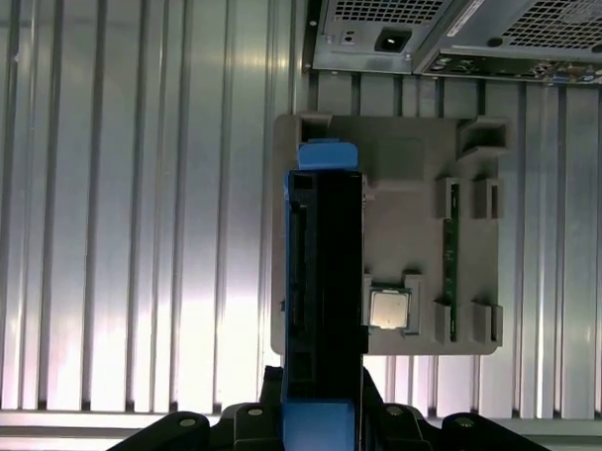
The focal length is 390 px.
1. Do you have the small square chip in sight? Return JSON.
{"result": true}
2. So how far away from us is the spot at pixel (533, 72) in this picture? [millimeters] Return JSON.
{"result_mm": 344}
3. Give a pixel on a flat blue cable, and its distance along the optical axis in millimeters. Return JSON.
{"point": null, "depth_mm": null}
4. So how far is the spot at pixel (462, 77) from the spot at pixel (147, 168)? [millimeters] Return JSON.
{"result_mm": 308}
